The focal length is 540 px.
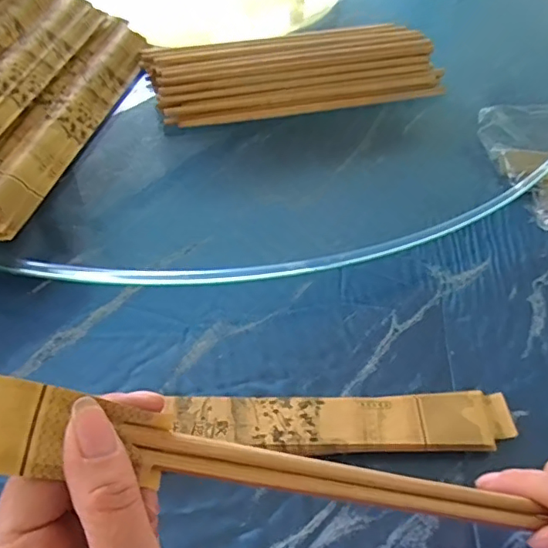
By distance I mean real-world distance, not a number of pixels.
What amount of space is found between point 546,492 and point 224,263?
0.868 ft

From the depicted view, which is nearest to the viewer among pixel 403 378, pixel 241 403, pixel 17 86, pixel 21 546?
pixel 21 546

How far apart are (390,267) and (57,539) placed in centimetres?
32.0

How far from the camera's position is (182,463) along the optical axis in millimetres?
189

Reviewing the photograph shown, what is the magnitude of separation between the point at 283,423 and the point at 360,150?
284 mm

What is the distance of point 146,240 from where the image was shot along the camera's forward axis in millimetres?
420

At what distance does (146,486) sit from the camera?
184 millimetres

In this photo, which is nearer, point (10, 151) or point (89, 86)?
point (10, 151)

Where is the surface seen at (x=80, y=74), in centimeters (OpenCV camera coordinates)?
(-16.7, -17.3, 46.4)

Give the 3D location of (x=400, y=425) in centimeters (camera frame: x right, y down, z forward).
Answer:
(7.9, 9.4, 33.1)

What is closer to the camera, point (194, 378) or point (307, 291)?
point (194, 378)

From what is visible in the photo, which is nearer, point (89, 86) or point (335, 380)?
point (335, 380)

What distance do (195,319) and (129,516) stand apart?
228mm

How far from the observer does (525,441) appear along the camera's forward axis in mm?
347

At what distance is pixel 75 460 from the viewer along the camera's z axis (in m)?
0.17

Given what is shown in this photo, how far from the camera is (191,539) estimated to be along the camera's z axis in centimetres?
30.1

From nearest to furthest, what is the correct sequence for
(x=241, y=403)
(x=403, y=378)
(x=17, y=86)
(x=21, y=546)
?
(x=21, y=546), (x=241, y=403), (x=403, y=378), (x=17, y=86)

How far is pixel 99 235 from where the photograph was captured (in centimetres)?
41.1

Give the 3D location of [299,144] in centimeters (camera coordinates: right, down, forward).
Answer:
(2.2, -11.6, 48.0)

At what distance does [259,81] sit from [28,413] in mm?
381

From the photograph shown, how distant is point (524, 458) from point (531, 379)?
0.206ft

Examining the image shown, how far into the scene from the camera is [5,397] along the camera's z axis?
0.573ft

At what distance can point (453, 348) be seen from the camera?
15.33 inches
